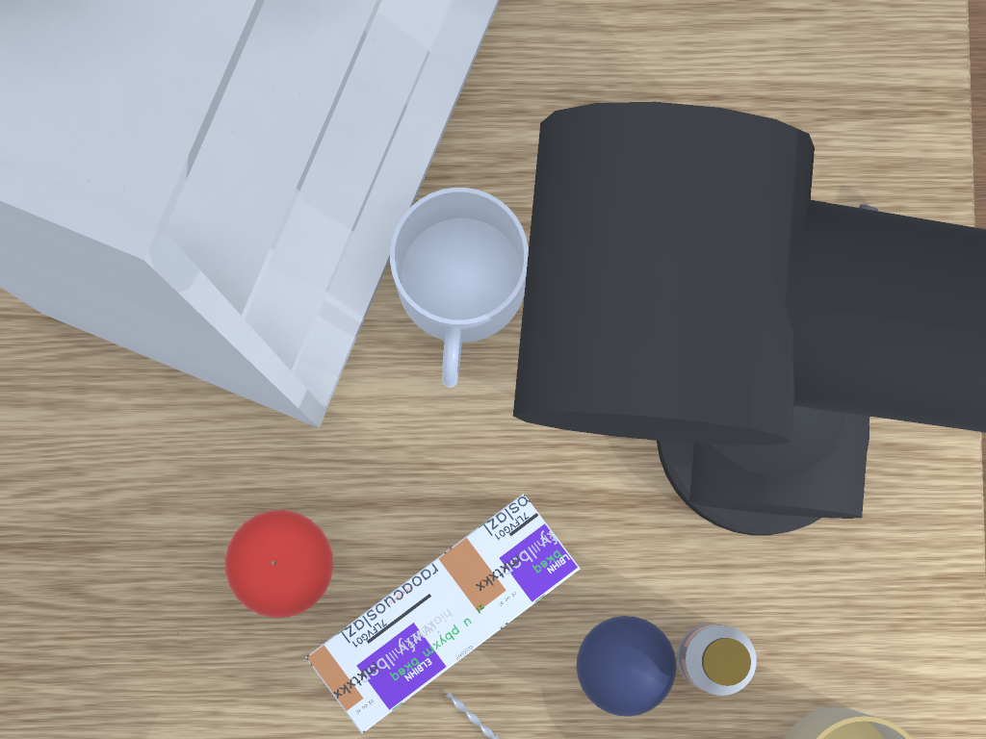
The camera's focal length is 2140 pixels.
Prompt: Report the depth value at the bottle at pixel (x=716, y=659).
Response: approx. 4.4 feet

Prompt: How far is the spot at pixel (x=237, y=577) from me, looking through this camera?
Response: approx. 4.6 feet

Prompt: Give the depth of the mug at pixel (x=459, y=268) relative to the camera.
Response: approx. 4.9 feet

Prompt: need distance the bottle at pixel (x=716, y=659) to the mug at pixel (x=459, y=268)
Response: approx. 1.1 feet

